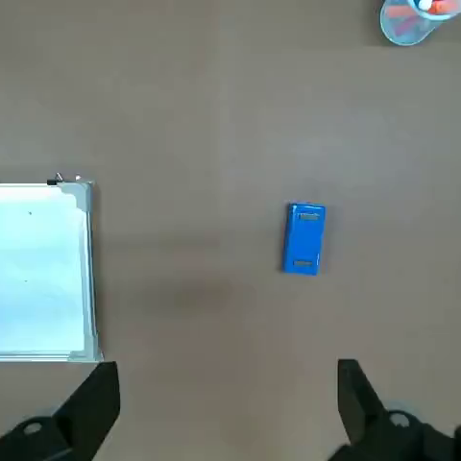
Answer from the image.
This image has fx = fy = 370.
The fingertips would draw level with the eraser after a forward move of 41.4 cm.
The eraser lies to the gripper's right.
